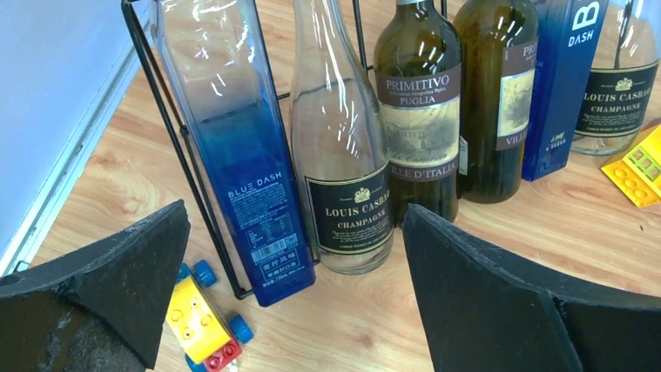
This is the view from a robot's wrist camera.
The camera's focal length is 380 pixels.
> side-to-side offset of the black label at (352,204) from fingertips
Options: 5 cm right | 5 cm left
5 cm right
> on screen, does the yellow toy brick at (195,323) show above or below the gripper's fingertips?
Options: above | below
below
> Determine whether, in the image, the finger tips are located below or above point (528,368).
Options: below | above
above
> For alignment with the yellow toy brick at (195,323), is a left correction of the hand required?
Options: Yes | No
Yes
